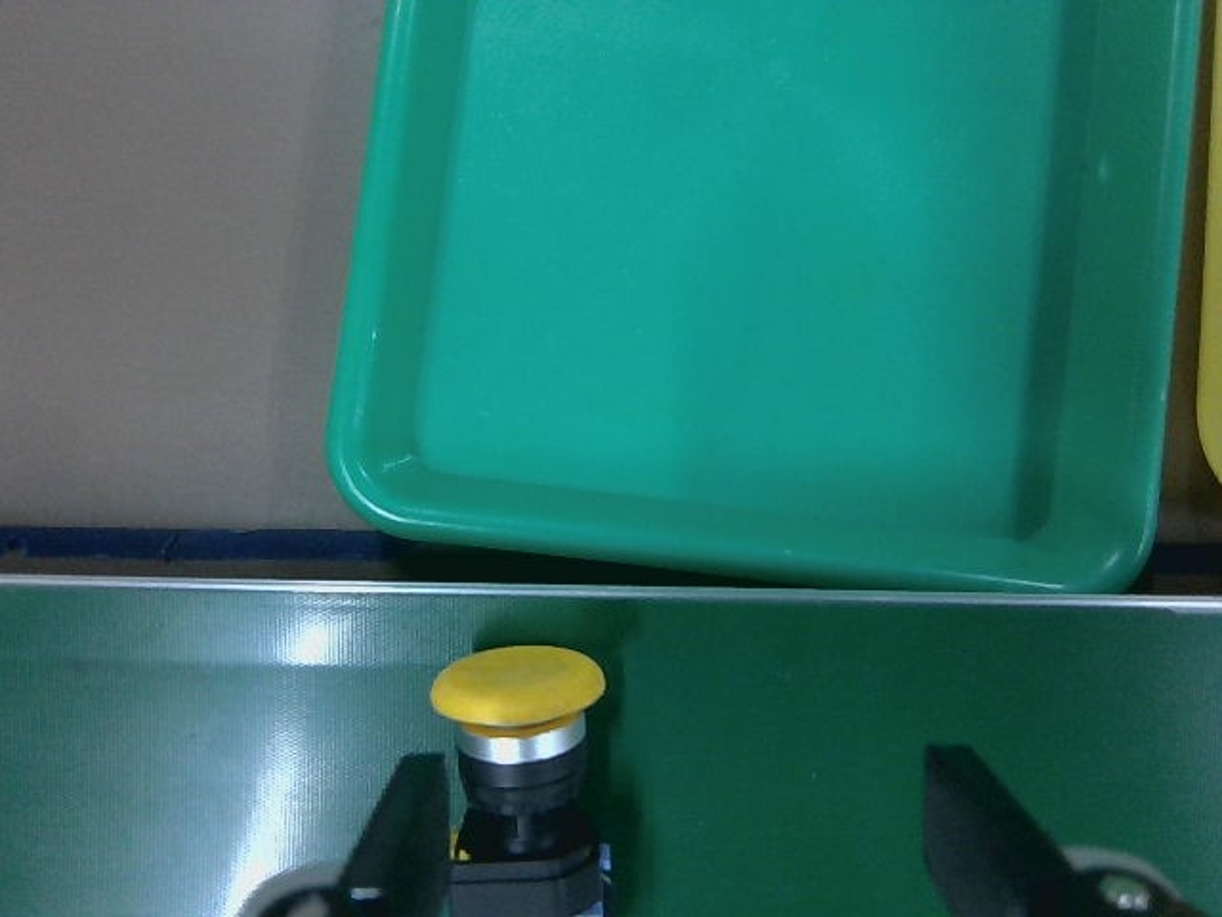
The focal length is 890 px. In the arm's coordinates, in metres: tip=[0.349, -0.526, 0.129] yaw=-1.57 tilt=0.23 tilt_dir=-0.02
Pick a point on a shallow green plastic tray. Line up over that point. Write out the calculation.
Shallow green plastic tray: pixel (766, 287)
Spot straight below the gripper: (664, 721)
Error right in the image ≈ 0.040 m
Error up in the image ≈ 0.128 m
Image right, in the arm's axes = (cos(yaw), sin(yaw)) = (cos(-1.57), sin(-1.57)) = (0.001, -1.000)
Image up, in the arm's axes = (-sin(yaw), cos(yaw)) = (1.000, 0.001)
Move = error right * image right + error up * image up = 0.040 * (0.001, -1.000) + 0.128 * (1.000, 0.001) = (0.128, -0.040) m
New position = tip + move = (0.349, -0.526) + (0.128, -0.040) = (0.477, -0.566) m
Distance to move = sqrt(0.128^2 + (-0.040)^2) = 0.134 m
Already lined up (within 0.02 m)? 0.134 >= 0.02, so no
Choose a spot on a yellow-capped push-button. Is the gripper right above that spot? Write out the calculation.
Yellow-capped push-button: pixel (510, 688)
Spot straight below the gripper: (664, 721)
Error right in the image ≈ -0.035 m
Error up in the image ≈ 0.013 m
Image right, in the arm's axes = (cos(yaw), sin(yaw)) = (cos(-1.57), sin(-1.57)) = (0.001, -1.000)
Image up, in the arm's axes = (-sin(yaw), cos(yaw)) = (1.000, 0.001)
Move = error right * image right + error up * image up = -0.035 * (0.001, -1.000) + 0.013 * (1.000, 0.001) = (0.013, 0.035) m
New position = tip + move = (0.349, -0.526) + (0.013, 0.035) = (0.362, -0.491) m
Distance to move = sqrt(0.013^2 + 0.035^2) = 0.037 m
Lined up (within 0.02 m)? 0.037 >= 0.02, so no
